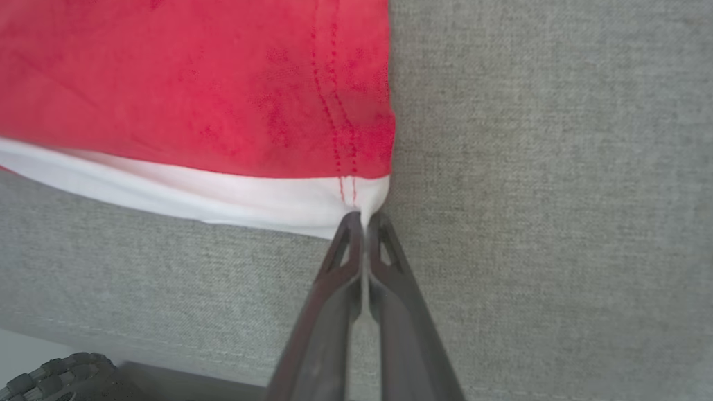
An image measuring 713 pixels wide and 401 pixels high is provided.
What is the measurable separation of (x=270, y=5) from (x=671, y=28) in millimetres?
109

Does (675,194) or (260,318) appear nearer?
(675,194)

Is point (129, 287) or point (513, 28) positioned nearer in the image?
point (513, 28)

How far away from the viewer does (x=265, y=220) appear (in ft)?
0.358

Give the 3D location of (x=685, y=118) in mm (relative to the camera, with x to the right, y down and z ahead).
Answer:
(85, -21, 80)

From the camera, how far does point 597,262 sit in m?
0.093

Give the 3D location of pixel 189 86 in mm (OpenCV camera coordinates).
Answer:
(-51, -35, 105)

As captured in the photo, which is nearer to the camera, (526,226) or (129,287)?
(526,226)

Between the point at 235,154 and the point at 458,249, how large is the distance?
0.073 metres

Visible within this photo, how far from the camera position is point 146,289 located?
0.128 meters

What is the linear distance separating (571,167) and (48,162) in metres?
0.167

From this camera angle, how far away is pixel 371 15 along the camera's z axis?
0.093 metres

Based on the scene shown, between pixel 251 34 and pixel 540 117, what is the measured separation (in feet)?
0.281

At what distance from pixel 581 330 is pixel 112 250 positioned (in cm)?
15.9

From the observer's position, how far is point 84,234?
0.419ft

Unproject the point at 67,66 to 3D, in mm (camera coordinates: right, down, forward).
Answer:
(-95, -44, 112)

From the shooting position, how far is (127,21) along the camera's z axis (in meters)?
0.107

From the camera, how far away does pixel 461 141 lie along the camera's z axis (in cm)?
9.2

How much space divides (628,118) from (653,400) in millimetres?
88

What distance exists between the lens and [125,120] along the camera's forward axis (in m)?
0.109

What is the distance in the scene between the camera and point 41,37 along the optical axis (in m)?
0.112
